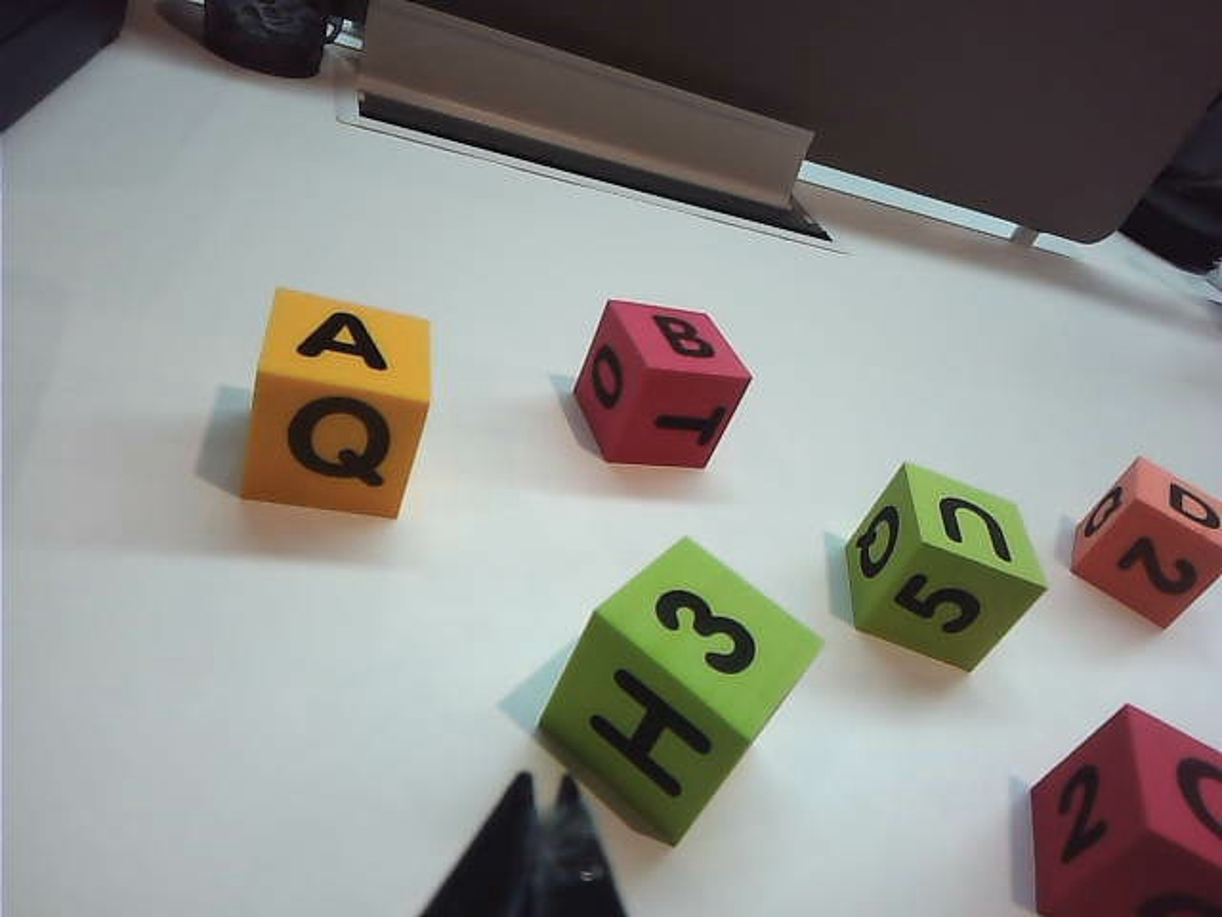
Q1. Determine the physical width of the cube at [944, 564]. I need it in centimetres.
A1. approximately 7.3 cm

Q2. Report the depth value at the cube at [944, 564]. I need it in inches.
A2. approximately 12.4 in

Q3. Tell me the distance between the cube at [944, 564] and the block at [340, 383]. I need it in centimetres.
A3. approximately 21.7 cm

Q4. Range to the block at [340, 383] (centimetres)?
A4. approximately 26.2 cm

